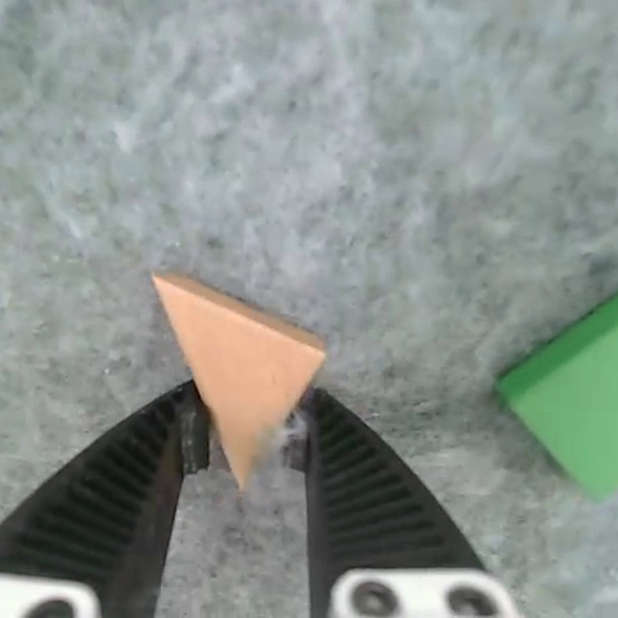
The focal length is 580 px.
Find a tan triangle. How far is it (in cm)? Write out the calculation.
Location: (241, 361)
Endpoints: (196, 383), (313, 333)
Size in the image = sqrt((313 - 196)**2 + (383 - 333)**2) = 127 px
Real size ~ 2.5 cm
Depth = focal length * real size / size in the image = 580 * 2.5 / 127 = 11.4 cm
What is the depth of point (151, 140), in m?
0.098
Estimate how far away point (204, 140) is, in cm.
9.8
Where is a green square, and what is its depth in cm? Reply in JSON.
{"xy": [591, 386], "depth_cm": 11.5}
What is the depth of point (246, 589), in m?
0.148
